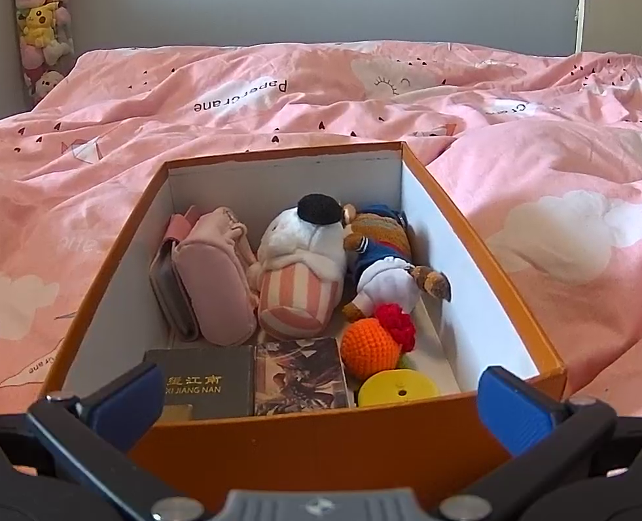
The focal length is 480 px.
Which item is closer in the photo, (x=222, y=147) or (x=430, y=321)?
(x=430, y=321)

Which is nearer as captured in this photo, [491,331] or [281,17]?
[491,331]

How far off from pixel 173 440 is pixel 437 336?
0.228m

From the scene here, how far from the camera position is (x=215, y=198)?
418 mm

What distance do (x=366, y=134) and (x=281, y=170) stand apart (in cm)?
32.3

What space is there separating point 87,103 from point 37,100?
4.017 ft

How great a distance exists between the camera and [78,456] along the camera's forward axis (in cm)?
6.5

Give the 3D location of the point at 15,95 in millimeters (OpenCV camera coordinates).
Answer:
(-1370, -734, 1798)

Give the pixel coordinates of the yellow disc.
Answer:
(394, 391)

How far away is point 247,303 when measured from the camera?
0.343m

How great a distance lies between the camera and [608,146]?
1.732ft

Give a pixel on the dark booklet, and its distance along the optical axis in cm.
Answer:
(201, 381), 28.5 cm

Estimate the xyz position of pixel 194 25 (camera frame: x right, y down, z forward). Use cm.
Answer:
(-55.5, -102.2, 192.0)

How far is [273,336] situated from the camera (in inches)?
13.69

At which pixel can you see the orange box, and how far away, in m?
[332,443], 0.174 m

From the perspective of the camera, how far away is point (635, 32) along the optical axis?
1.705 metres

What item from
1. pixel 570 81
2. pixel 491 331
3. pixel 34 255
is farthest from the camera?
pixel 570 81

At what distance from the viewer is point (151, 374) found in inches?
4.39

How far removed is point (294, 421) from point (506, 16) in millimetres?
2150

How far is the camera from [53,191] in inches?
21.50
